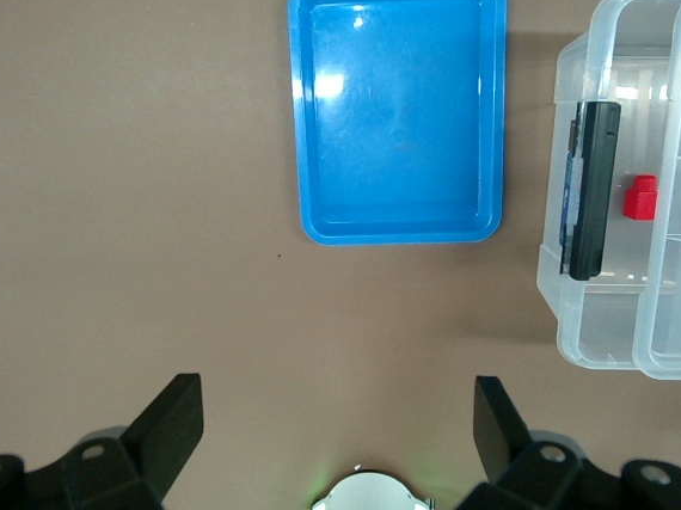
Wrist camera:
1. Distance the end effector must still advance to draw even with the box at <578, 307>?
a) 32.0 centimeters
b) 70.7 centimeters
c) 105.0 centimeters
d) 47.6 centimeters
a)
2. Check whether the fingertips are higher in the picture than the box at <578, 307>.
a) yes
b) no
b)
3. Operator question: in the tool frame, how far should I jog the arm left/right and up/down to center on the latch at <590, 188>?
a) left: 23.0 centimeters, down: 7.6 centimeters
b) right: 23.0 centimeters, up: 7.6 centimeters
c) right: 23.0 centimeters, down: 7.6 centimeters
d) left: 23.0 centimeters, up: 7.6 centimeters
b)
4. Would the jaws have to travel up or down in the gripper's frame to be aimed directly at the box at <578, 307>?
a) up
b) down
b)
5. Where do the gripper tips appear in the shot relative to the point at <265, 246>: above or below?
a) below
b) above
a)
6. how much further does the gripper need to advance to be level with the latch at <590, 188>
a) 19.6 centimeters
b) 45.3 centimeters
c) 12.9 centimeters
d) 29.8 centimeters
d)
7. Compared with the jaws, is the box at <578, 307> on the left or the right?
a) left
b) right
b)
